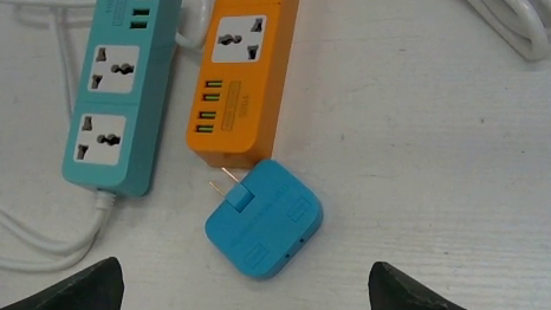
If this image loads line by line from the bottom up, which of the blue plug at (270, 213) or the teal power strip at (117, 116) appears on screen first?
1: the teal power strip 2: the blue plug
2: the blue plug

When the wrist drifts left in the image from above the blue plug, is it going away from or toward the teal power strip at (117, 116)?
1: toward 2: away from
1: toward

Which piece, right or left, would the blue plug land in if the picture were sliced top to bottom at a point between the blue plug and the teal power strip at (117, 116)?
1: right 2: left
1: right

